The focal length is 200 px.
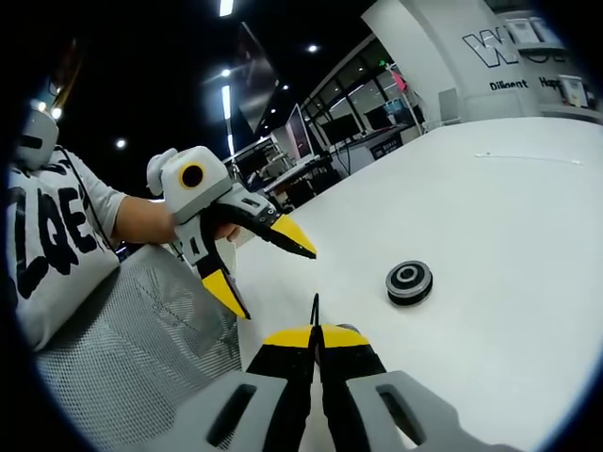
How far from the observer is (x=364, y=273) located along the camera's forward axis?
225 millimetres

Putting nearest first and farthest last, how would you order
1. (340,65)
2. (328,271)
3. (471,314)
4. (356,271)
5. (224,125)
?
(471,314) → (356,271) → (328,271) → (340,65) → (224,125)

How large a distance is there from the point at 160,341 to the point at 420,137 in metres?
1.10

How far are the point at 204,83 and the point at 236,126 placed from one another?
183.5cm

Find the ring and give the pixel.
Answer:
[315, 309]

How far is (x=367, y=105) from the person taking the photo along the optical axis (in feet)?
10.81

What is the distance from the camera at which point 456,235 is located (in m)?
0.18

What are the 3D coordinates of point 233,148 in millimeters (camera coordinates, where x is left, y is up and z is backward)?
(1970, 2138, -4509)

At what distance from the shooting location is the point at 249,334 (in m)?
0.22

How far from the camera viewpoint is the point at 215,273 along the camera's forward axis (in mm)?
155

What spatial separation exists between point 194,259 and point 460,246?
26.9cm

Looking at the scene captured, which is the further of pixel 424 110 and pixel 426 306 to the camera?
pixel 424 110

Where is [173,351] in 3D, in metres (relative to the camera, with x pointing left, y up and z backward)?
(0.151, -0.132, -0.152)

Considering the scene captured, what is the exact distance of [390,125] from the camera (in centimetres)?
239.4

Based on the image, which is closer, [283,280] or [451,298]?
[451,298]

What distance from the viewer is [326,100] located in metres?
4.03

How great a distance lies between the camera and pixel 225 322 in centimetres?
26.3

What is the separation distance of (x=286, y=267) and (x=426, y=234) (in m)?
0.23
